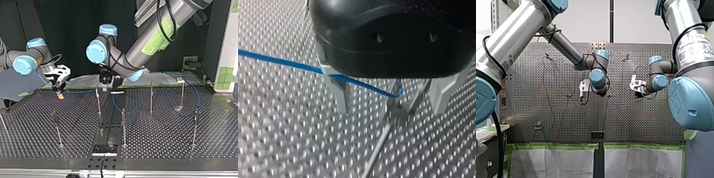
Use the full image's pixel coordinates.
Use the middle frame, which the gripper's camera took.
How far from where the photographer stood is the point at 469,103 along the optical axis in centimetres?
51.4

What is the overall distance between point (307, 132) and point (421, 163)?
0.557 ft

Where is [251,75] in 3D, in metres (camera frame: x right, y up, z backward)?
(-0.165, 0.020, -0.393)

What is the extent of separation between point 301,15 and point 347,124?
37.1 cm

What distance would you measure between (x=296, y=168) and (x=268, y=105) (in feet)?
0.36

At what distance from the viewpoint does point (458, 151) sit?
0.39 m

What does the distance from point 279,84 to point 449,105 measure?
0.33 m

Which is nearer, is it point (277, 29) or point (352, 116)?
point (352, 116)

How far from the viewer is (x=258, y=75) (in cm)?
39.8

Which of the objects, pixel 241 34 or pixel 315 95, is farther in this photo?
pixel 241 34

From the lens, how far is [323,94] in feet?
1.33

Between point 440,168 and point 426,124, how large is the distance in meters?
0.09

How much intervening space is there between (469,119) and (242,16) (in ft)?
1.70

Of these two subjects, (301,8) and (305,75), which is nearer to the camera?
(305,75)

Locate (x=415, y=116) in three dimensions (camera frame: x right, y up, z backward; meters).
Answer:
(0.105, -0.050, -0.424)

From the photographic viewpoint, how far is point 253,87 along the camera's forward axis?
37.4 centimetres

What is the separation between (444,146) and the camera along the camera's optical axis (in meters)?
0.39

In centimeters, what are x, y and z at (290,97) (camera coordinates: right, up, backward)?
(-10.3, -1.3, -38.2)

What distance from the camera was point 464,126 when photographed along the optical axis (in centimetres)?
44.3

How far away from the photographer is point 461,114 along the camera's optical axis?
470 mm

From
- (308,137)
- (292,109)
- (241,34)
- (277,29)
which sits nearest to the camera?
(308,137)

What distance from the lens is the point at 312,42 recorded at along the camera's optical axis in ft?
1.74

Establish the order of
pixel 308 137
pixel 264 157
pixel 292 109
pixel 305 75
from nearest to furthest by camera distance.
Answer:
pixel 264 157
pixel 308 137
pixel 292 109
pixel 305 75
